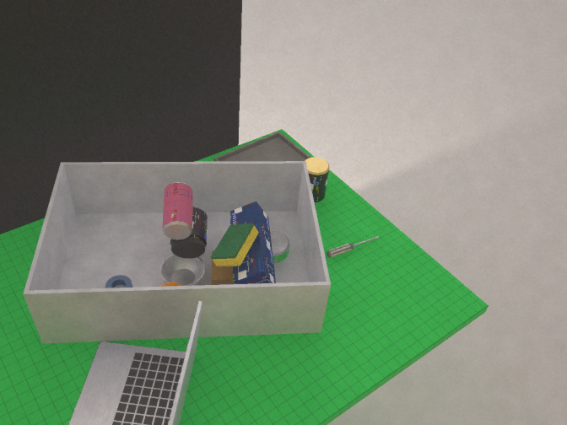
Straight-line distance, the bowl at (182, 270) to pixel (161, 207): 0.2 m.
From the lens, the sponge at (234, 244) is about 1.2 m away.
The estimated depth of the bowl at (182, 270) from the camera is 1.4 m.
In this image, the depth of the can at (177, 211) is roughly 1.3 m.
